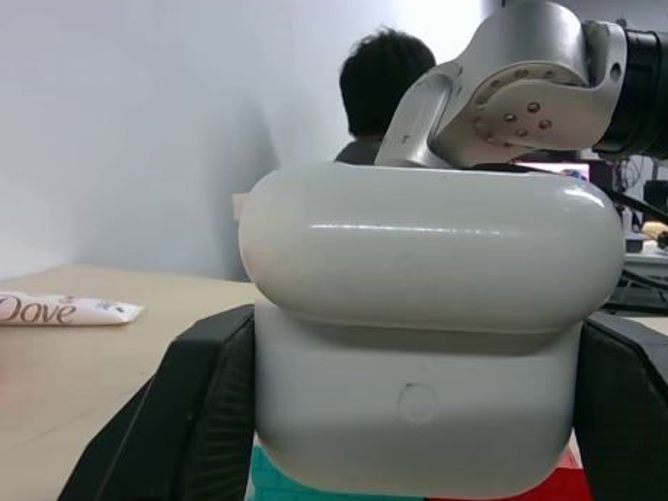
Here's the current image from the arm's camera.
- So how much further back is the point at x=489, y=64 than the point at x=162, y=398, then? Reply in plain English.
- Behind the point at x=162, y=398, at a greater camera distance, sits the point at x=489, y=64, by 7.3 inches.
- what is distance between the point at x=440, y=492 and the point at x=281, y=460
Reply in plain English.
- Measured point to point, the point at x=440, y=492 and the point at x=281, y=460 are 1.0 inches apart.
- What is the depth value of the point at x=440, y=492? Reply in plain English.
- The z-distance from the camera to the point at x=440, y=492 is 3.3 inches.
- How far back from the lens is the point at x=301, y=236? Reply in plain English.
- The range from the camera to the point at x=301, y=236 is 3.1 inches.
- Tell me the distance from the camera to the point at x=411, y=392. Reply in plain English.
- The range from the camera to the point at x=411, y=392 is 3.3 inches.
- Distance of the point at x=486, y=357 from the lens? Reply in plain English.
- The camera depth at the point at x=486, y=357 is 3.2 inches.
